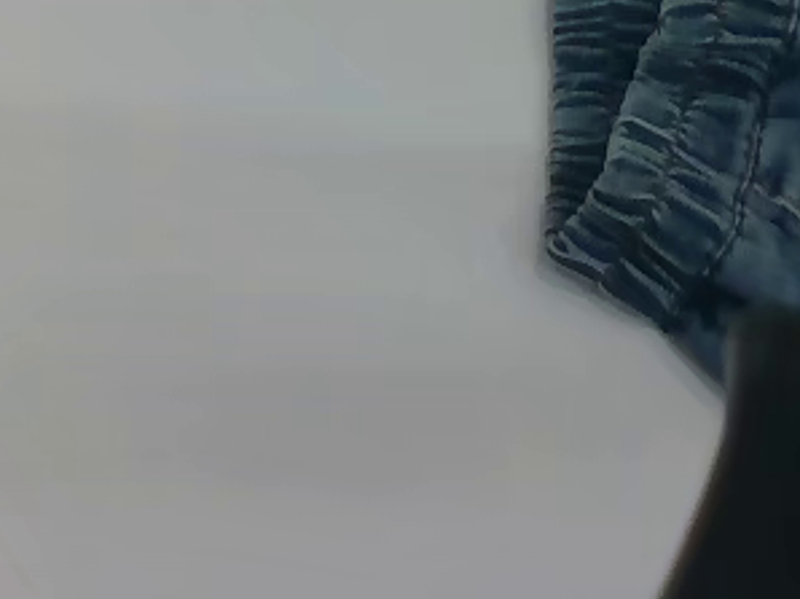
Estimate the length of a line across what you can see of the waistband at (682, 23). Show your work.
Actual size: about 7.6 cm
Endpoints: (555, 12), (793, 34)
Size in the image = sqrt((793 - 555)^2 + (34 - 12)^2) = 239 px
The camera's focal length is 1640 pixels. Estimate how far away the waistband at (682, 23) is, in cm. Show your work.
Distance from the camera = focal length * actual size / size in the image = 1640 * 7.6 / 239 = 52.2 cm
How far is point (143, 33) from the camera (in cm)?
51.5
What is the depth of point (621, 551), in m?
0.44
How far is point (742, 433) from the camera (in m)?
0.10
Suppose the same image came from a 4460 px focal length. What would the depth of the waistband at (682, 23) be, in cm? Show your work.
Distance from the camera = focal length * actual size / size in the image = 4460 * 7.6 / 239 = 141.8 cm
